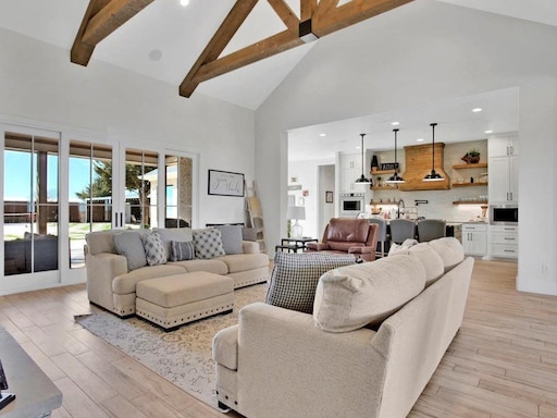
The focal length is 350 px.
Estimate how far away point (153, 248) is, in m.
4.023
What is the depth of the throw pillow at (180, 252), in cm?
438.7
